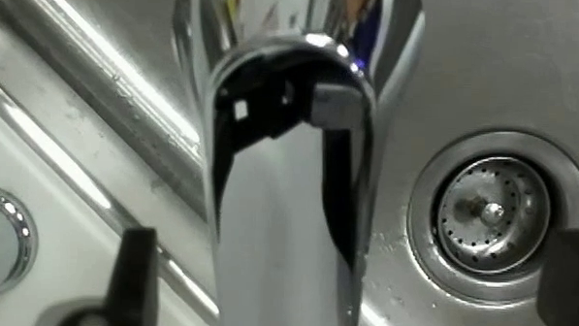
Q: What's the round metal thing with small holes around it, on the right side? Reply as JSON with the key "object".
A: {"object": "sink drain strainer"}
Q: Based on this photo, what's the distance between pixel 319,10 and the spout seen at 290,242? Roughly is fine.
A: 0.05 meters.
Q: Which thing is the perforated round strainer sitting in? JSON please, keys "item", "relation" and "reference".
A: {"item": "strainer", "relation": "in", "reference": "sink drain"}
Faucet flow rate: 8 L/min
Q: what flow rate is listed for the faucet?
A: The faucet's listed flow rate is 8 L/min.
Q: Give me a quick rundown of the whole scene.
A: A shiny chrome faucet fills the middle of the view, seen close up over a stainless-steel sink. A drain with a perforated strainer is on the right, and a pale surface with part of a round metal-rimmed item is on the left. Dark gripper parts show at the lower edges.
